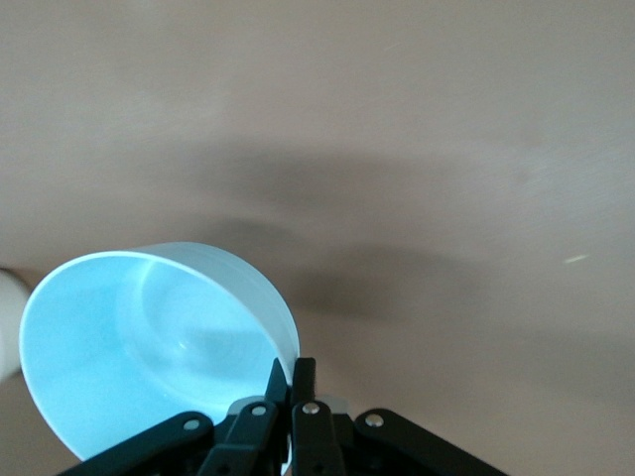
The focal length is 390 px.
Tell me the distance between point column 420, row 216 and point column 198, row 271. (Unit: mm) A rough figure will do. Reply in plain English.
roughly 161 millimeters

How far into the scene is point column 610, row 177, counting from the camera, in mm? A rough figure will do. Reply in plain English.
Around 217 millimeters.

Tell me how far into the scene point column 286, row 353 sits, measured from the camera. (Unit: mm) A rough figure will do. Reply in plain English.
It's 143 millimeters away.

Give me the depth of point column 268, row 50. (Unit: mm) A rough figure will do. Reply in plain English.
256 millimeters or so.

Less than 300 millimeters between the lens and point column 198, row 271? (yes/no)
yes

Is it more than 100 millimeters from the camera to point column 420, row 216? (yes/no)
yes

